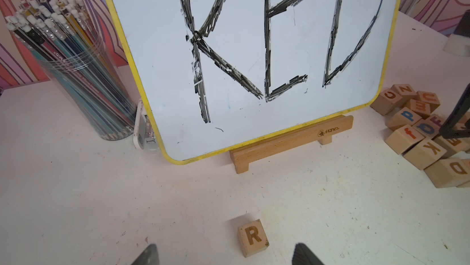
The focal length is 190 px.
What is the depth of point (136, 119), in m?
0.330
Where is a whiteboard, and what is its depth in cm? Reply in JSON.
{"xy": [273, 55], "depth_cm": 23.0}
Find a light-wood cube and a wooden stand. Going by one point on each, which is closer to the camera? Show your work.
Light-wood cube: pixel (252, 236), depth ~ 22.5 cm
Wooden stand: pixel (320, 131), depth ~ 27.4 cm
Comparison: 22.5 < 27.4
Closer to the camera: light-wood cube
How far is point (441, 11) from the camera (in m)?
0.555
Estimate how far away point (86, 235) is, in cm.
25.8
